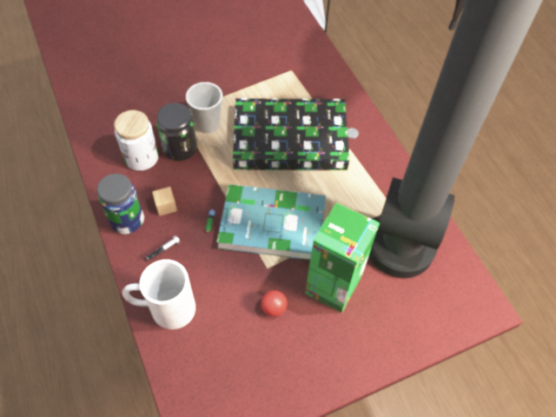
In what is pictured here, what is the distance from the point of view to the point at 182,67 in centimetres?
130.8

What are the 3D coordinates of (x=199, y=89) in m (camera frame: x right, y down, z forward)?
(-0.156, -0.237, 1.173)

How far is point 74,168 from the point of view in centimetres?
225.7

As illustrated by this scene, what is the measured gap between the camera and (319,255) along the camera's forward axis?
0.895m

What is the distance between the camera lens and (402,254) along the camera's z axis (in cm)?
103.1

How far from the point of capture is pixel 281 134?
1.168 meters

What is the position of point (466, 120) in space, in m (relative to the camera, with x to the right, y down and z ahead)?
(0.232, -0.109, 0.731)

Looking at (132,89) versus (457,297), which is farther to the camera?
(132,89)

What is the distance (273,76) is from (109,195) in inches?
19.21

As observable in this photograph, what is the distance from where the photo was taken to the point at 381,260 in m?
1.034

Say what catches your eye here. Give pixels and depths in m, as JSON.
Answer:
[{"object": "book", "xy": [270, 221], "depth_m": 1.077}, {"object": "bolt", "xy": [163, 248], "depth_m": 1.063}, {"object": "box", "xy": [340, 256], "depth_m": 0.862}, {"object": "jar", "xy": [120, 203], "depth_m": 1.002}]

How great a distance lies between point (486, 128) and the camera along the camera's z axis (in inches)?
94.45

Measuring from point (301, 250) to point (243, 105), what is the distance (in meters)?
0.343

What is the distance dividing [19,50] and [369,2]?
5.221 feet

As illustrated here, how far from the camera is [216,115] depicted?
3.836 ft

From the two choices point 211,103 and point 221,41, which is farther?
point 221,41

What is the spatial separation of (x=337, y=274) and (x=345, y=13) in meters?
2.093

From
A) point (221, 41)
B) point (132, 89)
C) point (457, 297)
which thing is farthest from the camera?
point (221, 41)
